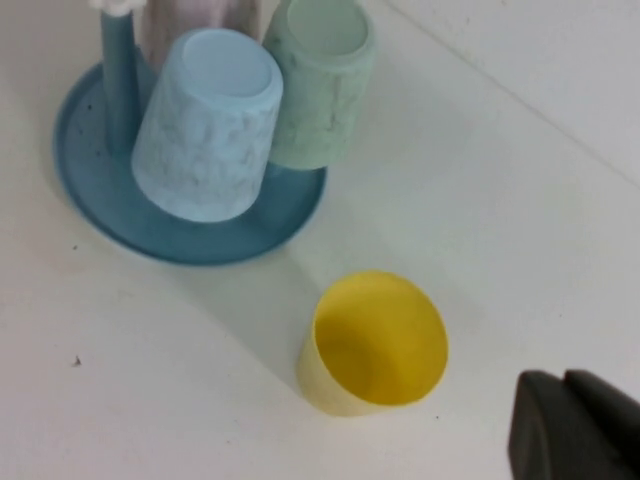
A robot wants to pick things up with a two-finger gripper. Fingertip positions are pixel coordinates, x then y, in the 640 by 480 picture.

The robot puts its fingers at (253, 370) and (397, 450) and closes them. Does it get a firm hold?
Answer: No

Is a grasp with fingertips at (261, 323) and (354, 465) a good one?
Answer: No

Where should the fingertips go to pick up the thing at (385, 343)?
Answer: [[314, 291], [417, 414]]

